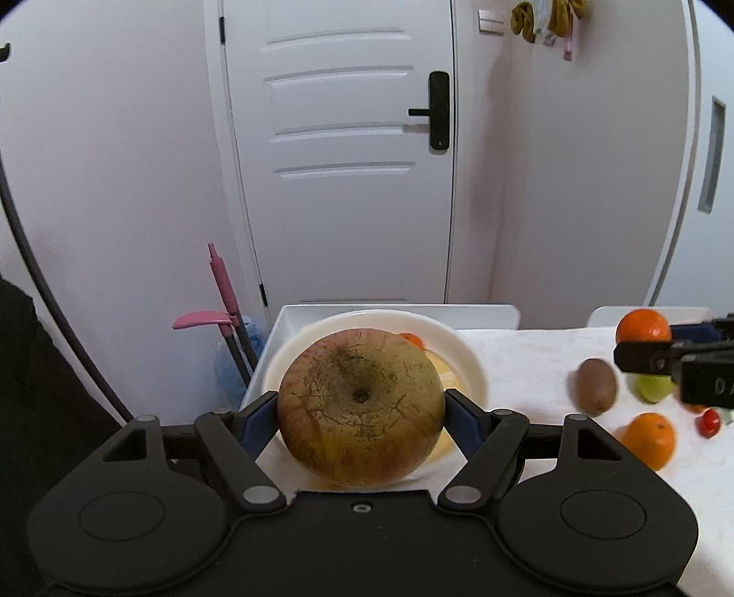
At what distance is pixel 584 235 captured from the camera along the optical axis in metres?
0.62

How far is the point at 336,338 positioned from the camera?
0.14 meters

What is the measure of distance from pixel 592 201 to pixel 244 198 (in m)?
1.11

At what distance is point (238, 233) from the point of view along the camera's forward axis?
4.066 ft

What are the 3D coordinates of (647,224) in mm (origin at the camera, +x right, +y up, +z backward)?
(467, 154, -404)

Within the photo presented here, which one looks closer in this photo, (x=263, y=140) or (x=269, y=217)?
(x=263, y=140)

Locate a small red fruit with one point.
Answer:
[710, 421]

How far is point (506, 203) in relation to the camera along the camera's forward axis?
108.8 cm

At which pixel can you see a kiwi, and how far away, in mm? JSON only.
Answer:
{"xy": [595, 386], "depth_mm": 268}

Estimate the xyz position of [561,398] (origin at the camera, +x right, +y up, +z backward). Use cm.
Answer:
(19.9, -8.1, -29.7)

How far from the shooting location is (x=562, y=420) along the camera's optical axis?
0.908 feet

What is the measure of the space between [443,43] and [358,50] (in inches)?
10.75

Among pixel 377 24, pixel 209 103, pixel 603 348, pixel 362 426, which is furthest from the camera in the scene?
pixel 209 103

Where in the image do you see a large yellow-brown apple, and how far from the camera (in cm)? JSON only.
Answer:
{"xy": [361, 407], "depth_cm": 12.2}

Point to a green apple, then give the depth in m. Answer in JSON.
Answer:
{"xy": [654, 388], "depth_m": 0.258}

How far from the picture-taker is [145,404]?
27.74 inches

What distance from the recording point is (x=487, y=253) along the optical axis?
1259 mm

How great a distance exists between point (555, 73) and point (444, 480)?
89.6 centimetres

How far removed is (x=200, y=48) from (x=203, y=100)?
20.3cm

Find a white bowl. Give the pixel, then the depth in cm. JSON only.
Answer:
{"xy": [468, 363], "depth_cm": 31.5}

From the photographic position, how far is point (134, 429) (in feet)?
0.26

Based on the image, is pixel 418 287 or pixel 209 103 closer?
pixel 209 103

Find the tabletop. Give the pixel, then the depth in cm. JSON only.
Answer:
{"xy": [528, 368], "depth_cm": 33.5}
